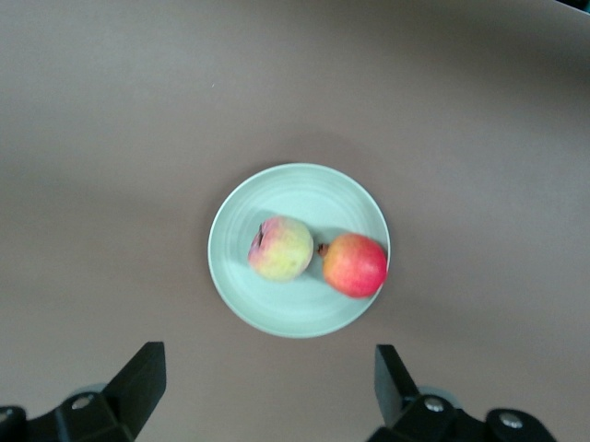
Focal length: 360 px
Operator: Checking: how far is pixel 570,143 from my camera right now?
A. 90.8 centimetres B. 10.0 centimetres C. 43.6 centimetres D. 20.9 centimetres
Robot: C
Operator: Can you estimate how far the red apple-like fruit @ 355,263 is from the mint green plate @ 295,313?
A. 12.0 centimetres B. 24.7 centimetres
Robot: A
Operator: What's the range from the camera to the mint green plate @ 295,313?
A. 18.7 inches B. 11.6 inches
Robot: A
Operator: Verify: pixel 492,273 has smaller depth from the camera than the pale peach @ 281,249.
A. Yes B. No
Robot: B
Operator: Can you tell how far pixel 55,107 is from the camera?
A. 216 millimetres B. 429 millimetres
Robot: B
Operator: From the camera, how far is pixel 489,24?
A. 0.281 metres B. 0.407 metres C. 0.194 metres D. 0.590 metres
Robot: B
